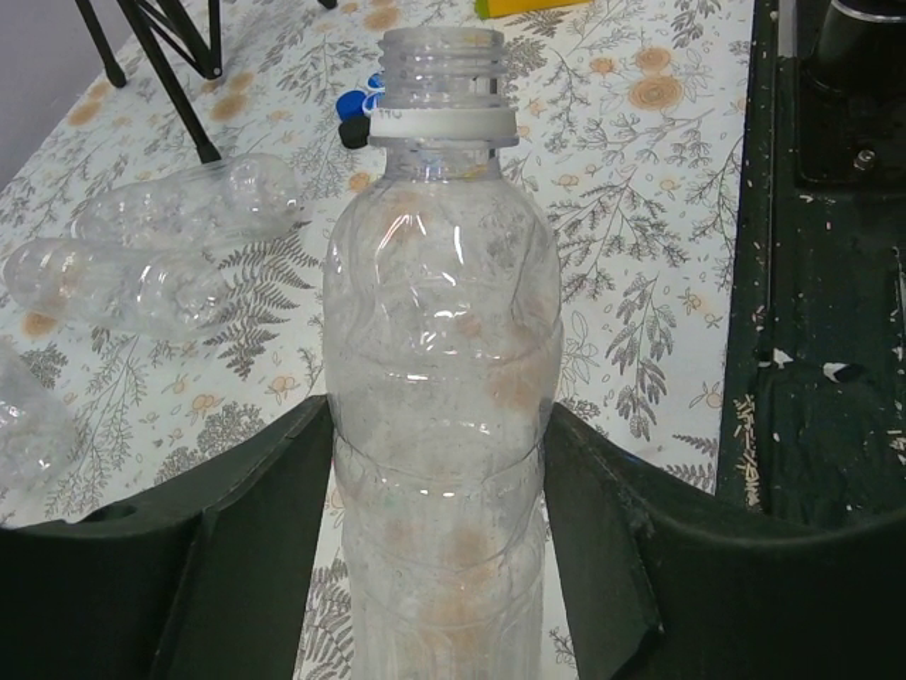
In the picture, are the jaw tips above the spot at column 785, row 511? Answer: yes
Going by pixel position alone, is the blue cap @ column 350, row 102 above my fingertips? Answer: yes
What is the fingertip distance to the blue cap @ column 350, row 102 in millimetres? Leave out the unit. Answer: 419
